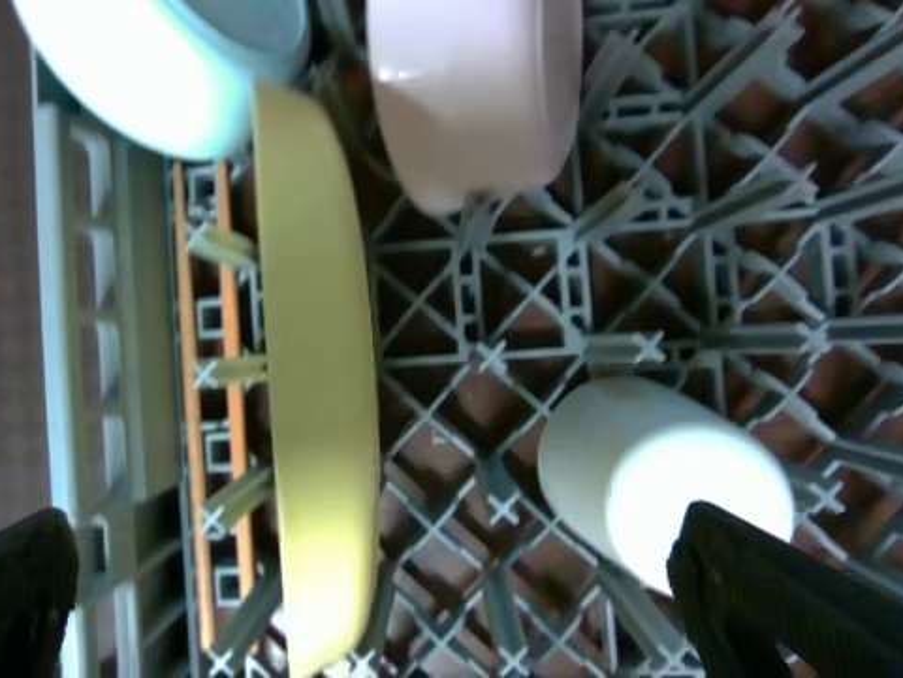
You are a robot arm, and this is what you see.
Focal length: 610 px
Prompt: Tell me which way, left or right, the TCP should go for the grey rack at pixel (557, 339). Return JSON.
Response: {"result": "right"}

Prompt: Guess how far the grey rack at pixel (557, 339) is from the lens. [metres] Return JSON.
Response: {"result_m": 0.298}

